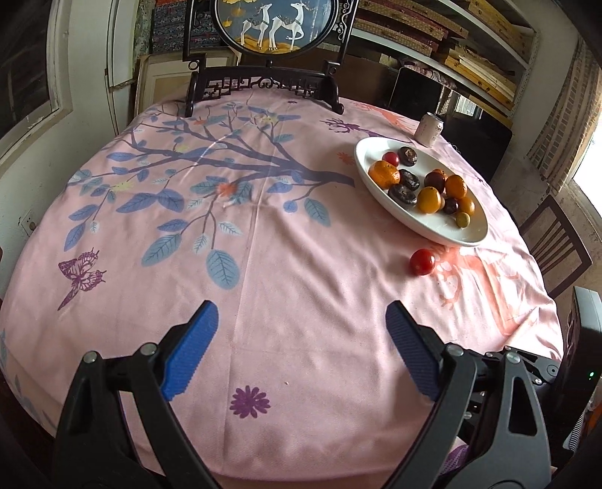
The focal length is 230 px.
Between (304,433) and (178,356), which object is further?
(304,433)

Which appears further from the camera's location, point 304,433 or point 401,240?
point 401,240

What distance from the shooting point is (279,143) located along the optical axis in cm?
35.2

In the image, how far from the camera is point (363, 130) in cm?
47.3

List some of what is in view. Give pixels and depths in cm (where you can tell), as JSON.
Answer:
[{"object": "dark carved stand", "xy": [263, 81], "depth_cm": 46.9}, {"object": "red tomato", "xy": [421, 261], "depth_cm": 22.0}, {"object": "drink can", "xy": [429, 130], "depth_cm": 49.8}, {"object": "white oval plate", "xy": [425, 226]}, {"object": "wooden chair", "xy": [553, 245]}]

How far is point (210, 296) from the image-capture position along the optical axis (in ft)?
0.568

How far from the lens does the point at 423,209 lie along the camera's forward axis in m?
0.291

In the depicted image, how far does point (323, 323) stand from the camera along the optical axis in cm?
17.9

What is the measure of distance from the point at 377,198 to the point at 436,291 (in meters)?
0.132

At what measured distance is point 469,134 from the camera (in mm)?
1074

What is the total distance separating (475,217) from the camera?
1.025 ft

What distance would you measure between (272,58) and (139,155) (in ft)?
1.230

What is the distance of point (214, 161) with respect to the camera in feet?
0.964

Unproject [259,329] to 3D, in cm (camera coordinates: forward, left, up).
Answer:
(16.5, 3.1, -6.9)

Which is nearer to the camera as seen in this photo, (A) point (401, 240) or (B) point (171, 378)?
(B) point (171, 378)

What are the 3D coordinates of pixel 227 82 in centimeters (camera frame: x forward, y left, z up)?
(43.5, 17.3, 36.7)

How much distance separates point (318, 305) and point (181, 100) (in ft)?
1.826

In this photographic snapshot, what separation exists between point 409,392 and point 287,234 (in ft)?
0.614
